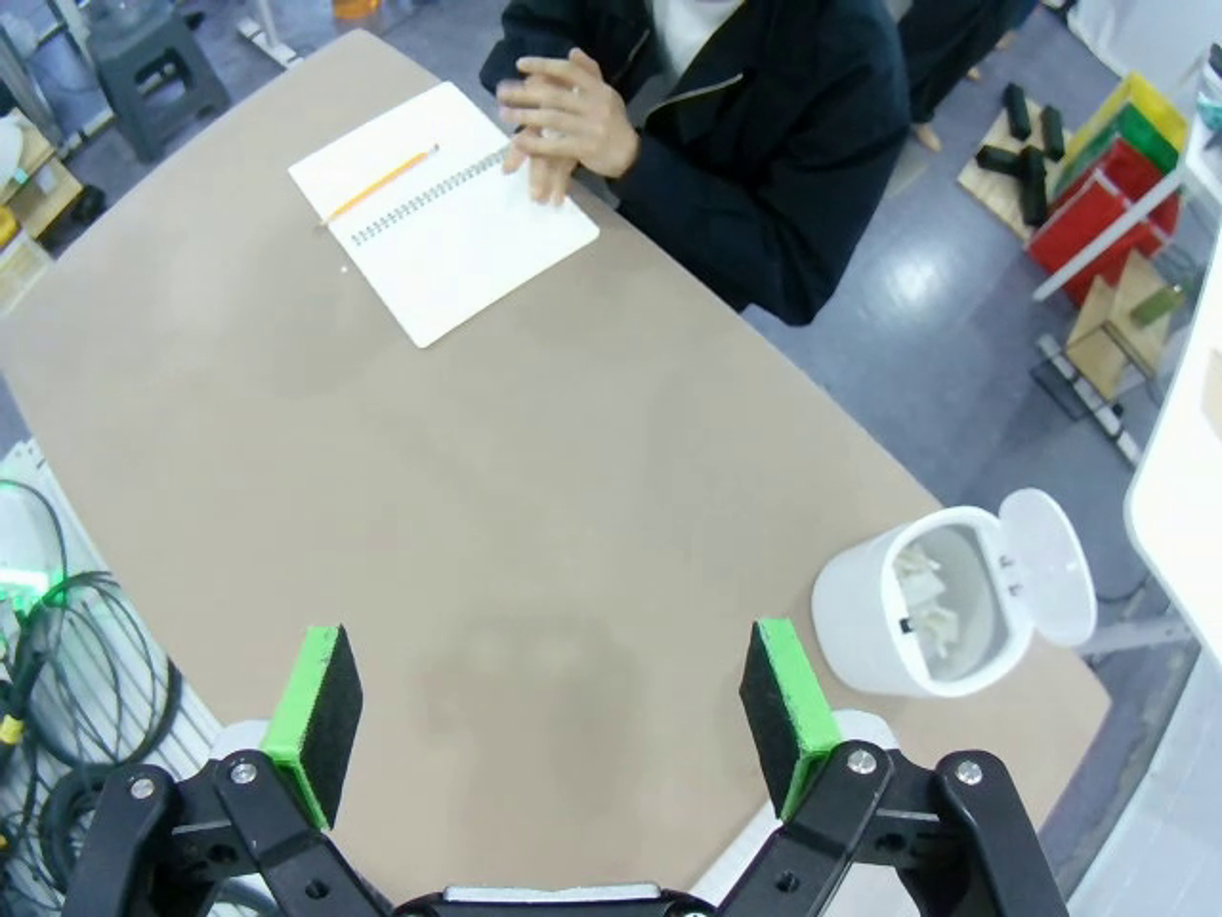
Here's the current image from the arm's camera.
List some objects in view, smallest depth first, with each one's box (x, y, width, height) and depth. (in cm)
1. white trash bin: [811, 489, 287, 208]; 53.4 cm
2. white table: [0, 29, 1107, 869]; 57.6 cm
3. white spiral notebook: [288, 82, 310, 266]; 64.1 cm
4. white table: [1125, 239, 97, 418]; 66.8 cm
5. gray plastic stool: [90, 6, 139, 156]; 126.7 cm
6. yellow plastic box: [1064, 73, 126, 89]; 161.3 cm

